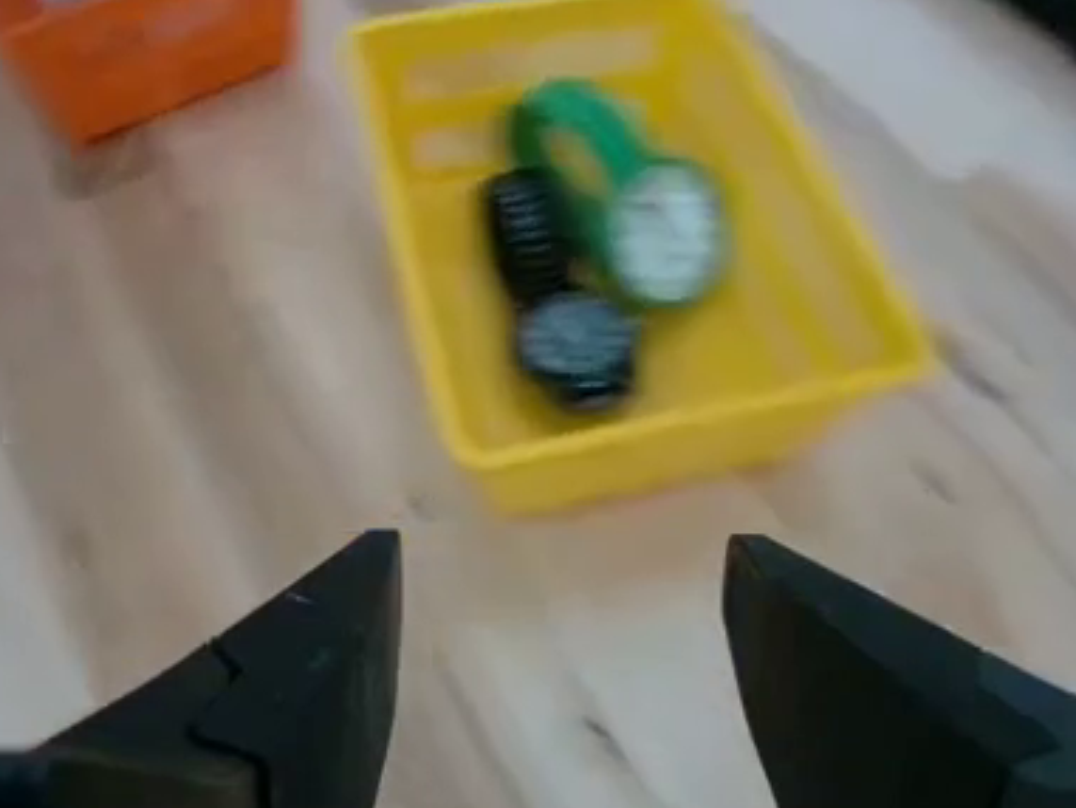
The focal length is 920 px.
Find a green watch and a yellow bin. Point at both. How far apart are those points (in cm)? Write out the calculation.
Green watch: pixel (650, 227), depth ≈ 26.2 cm
Yellow bin: pixel (800, 340), depth ≈ 25.2 cm
Difference across the image ≈ 5.1 cm
Depth difference = 26.2 − 25.2 = 1.0 cm
Straight-line distance = √(difference across the image² + depth difference²) = √(5.1² + 1.0²) = 5.2 cm
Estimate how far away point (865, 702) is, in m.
0.074
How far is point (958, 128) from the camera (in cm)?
32.7
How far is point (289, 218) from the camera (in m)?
0.305
